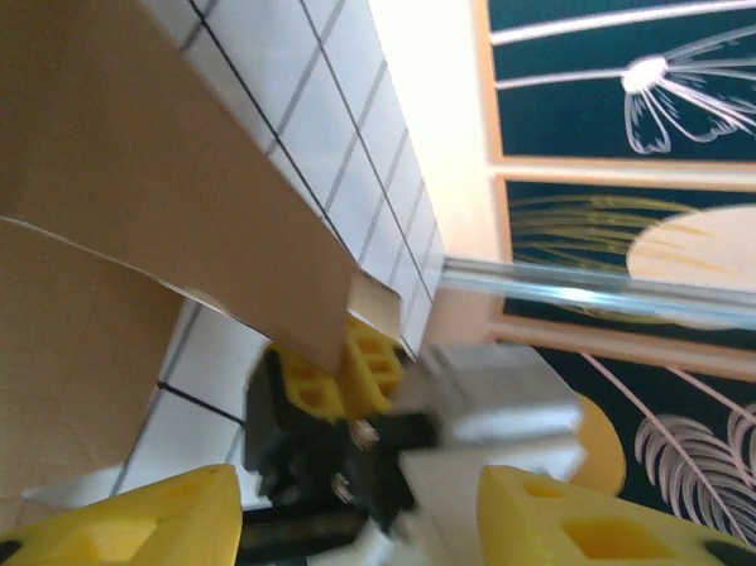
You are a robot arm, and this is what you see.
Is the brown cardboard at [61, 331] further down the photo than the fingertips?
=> No.
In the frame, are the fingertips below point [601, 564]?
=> No.
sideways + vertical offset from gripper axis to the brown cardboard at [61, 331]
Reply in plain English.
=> It's 0.144 metres to the left and 0.048 metres down in the gripper's frame.
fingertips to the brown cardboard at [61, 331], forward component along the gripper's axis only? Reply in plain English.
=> About 0.144 metres, forward only.
